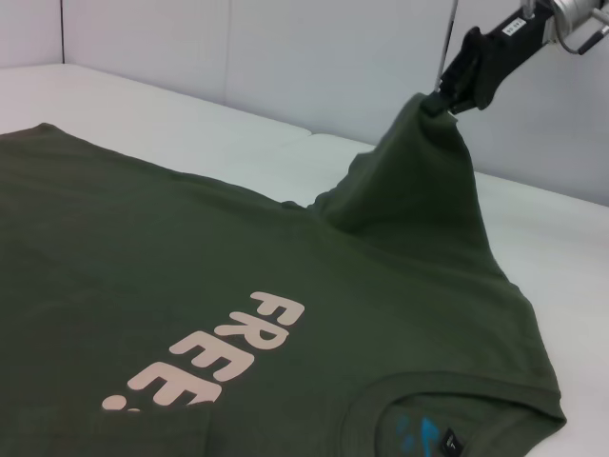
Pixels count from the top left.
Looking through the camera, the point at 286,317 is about four hundred thirty-nine millimetres away.
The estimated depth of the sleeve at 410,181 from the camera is five hundred fifty-two millimetres.
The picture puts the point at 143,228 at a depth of five hundred forty-four millimetres.
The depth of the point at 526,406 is three hundred seventy-seven millimetres.
